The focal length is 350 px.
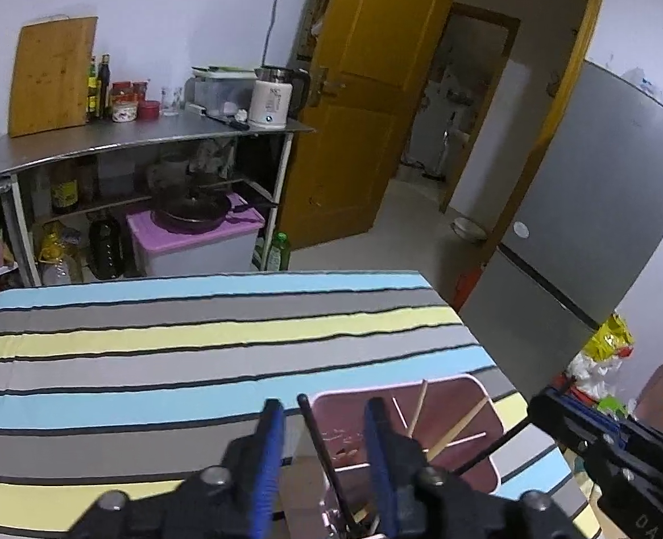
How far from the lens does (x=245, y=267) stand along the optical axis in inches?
60.41

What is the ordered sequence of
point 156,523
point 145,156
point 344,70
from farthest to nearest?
point 344,70
point 145,156
point 156,523

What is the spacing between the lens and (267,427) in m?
0.098

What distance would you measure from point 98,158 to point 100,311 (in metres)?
1.029

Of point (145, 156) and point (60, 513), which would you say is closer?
point (60, 513)

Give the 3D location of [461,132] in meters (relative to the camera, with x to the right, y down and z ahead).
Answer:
(1.496, -1.633, 3.668)

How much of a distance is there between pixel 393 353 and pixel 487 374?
150 millimetres

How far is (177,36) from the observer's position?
1.110m

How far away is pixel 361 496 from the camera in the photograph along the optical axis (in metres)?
0.211

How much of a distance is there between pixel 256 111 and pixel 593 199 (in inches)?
46.75

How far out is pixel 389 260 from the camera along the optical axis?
2.122 meters

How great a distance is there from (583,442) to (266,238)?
5.021 ft

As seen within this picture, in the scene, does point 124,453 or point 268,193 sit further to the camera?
point 268,193

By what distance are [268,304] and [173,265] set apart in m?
0.906

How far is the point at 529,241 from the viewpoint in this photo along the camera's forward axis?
1.079 m

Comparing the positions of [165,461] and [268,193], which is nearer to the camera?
[165,461]

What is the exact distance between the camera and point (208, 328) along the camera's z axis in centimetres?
41.5

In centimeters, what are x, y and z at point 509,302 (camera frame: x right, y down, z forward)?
(65.8, 10.4, 117.6)

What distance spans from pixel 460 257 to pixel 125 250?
7.102 ft

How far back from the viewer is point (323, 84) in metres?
1.362

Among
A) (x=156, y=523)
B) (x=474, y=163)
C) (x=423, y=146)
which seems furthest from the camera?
(x=423, y=146)

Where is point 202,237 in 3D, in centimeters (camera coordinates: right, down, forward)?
(-48.6, -13.2, 126.7)

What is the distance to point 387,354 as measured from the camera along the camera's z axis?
448 mm
